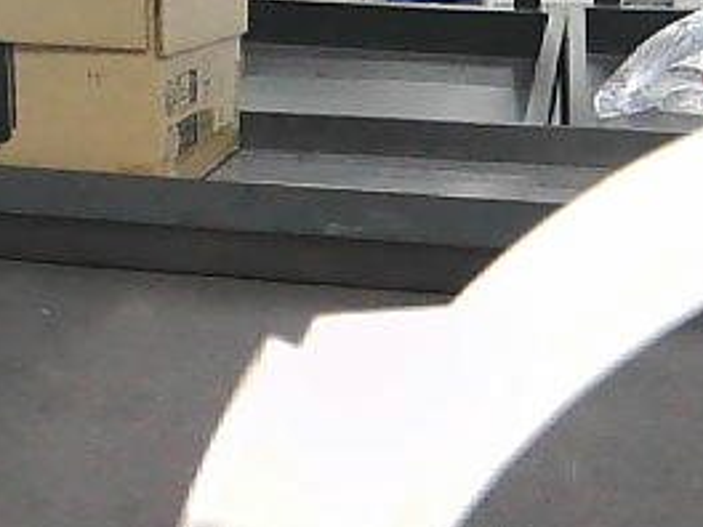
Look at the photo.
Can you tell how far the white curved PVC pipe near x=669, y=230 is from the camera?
9.6 cm

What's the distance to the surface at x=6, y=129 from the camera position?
96.8 cm

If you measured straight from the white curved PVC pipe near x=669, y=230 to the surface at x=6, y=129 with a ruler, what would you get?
91.9 cm

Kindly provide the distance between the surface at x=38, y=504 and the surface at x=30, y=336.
19.9 cm

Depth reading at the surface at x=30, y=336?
87.7 cm

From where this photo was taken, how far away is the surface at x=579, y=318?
9.4 cm

